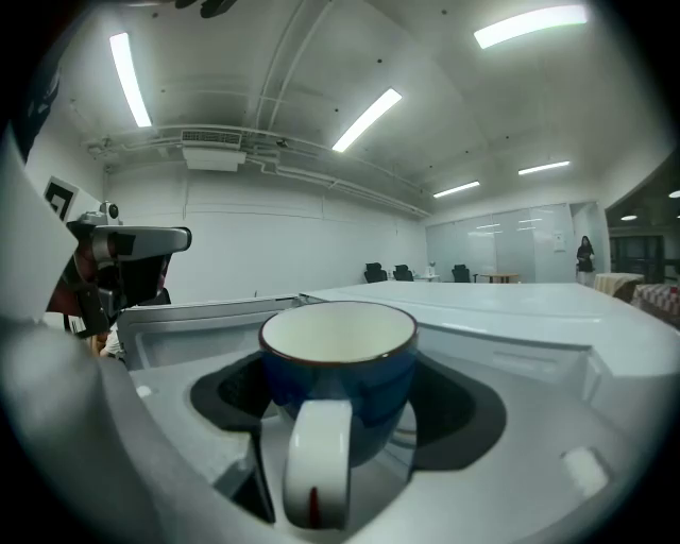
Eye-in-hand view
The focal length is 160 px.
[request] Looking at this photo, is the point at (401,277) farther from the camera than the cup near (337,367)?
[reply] Yes.
